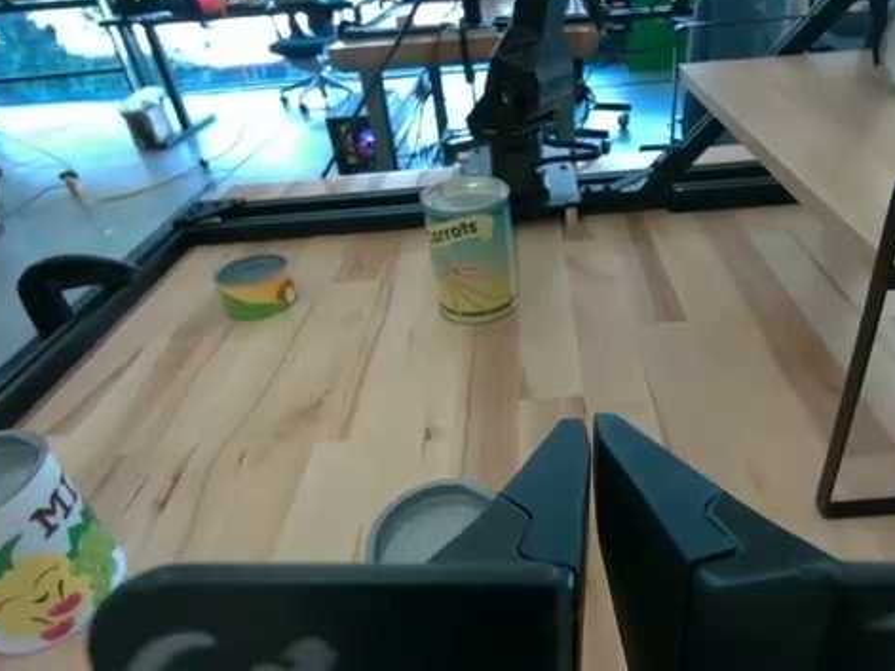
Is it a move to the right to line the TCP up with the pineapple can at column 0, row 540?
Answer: Nope.
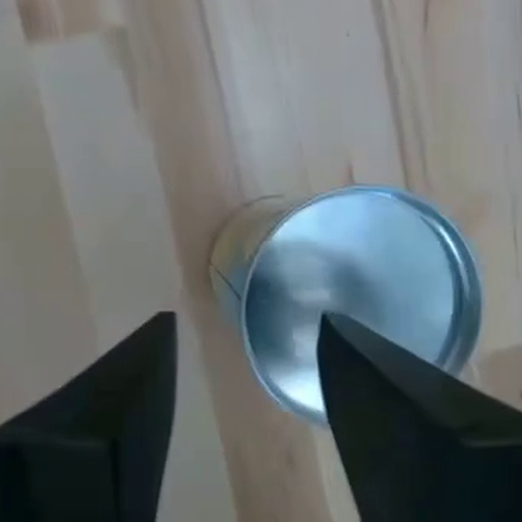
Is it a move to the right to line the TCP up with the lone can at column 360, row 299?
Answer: Yep.
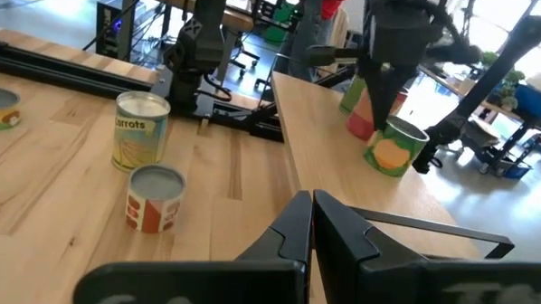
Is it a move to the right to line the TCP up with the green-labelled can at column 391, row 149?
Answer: Yep.
